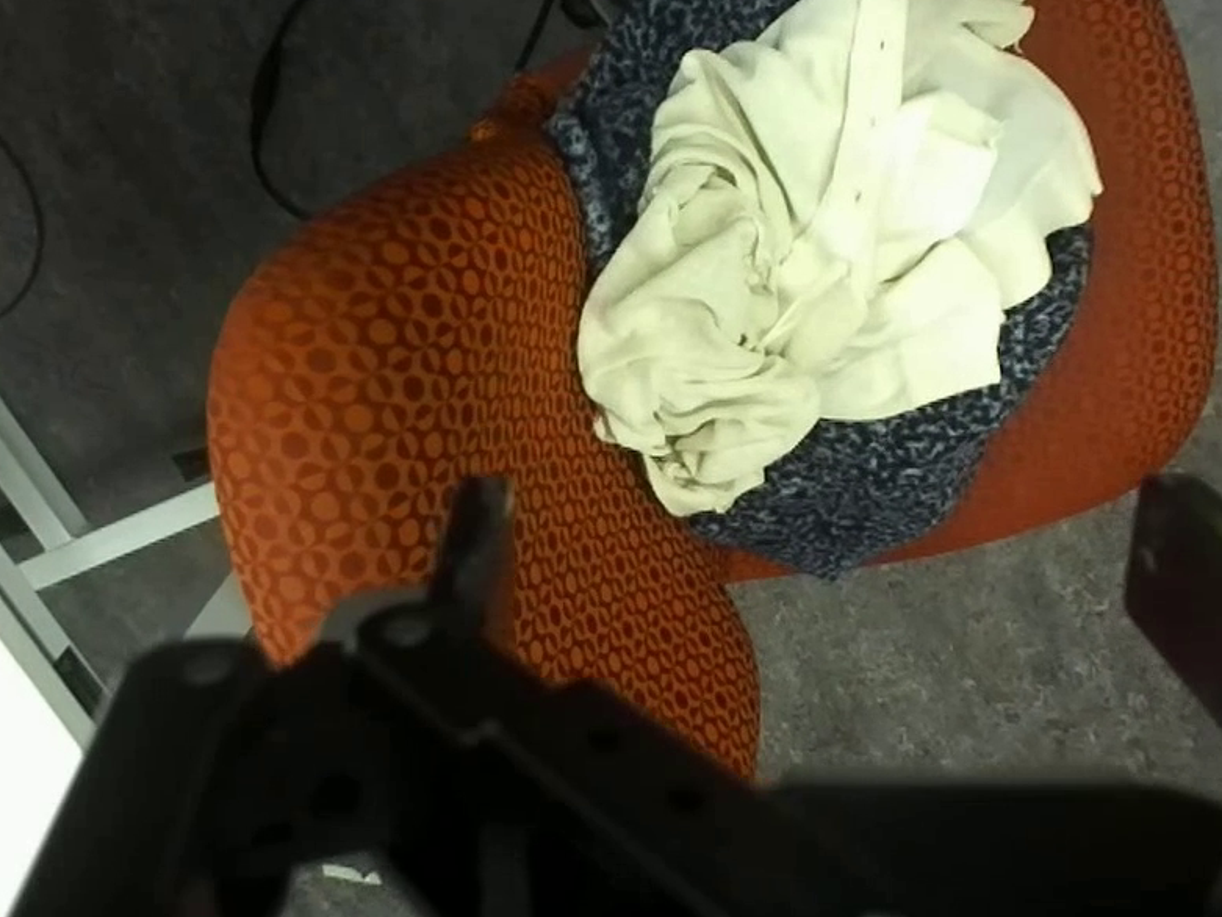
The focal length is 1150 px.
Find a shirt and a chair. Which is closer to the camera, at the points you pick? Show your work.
Shirt: pixel (825, 240), depth ~ 69.4 cm
Chair: pixel (373, 379), depth ~ 51.3 cm
Depths: 51.3 < 69.4
Answer: chair
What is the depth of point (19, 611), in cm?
80.0
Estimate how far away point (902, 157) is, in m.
0.70
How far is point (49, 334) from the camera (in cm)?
159.8
